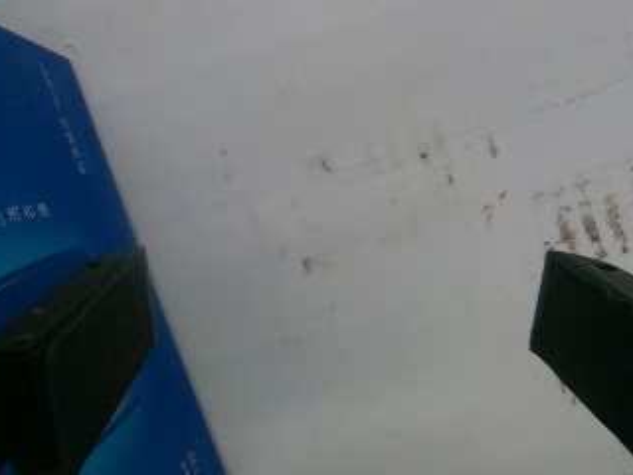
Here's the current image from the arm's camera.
Relative to the camera, is point (x=343, y=258) farther off than point (x=600, y=343)? Answer: yes
Relative to the camera, is point (x=107, y=384) farther off than point (x=556, y=183)? Answer: no
Relative to the camera, is point (x=418, y=303) farther off than point (x=70, y=315)? Answer: yes
More than 5 inches between the camera and point (x=184, y=66)? Answer: yes
